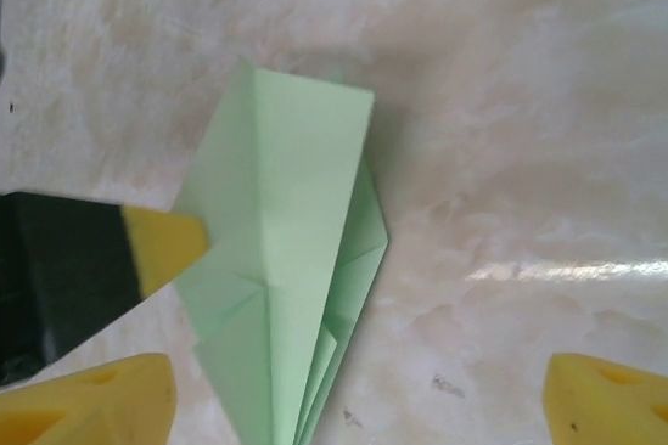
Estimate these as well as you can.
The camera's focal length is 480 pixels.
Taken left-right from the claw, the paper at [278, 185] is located 3 centimetres left.
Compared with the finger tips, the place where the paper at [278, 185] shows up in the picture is higher.
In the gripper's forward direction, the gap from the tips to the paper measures 11 centimetres.
